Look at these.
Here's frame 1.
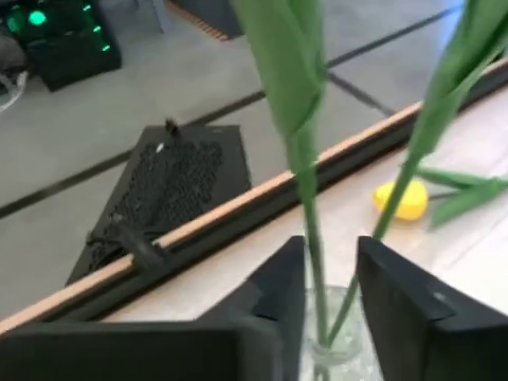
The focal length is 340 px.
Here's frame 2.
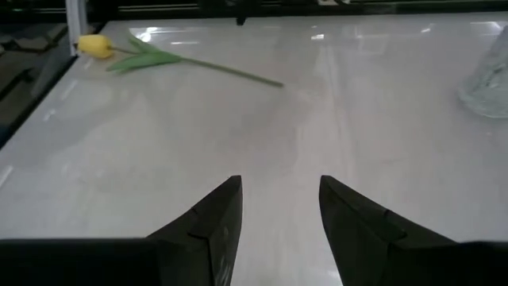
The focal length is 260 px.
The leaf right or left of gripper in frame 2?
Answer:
Left.
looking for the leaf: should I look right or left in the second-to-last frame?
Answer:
Right.
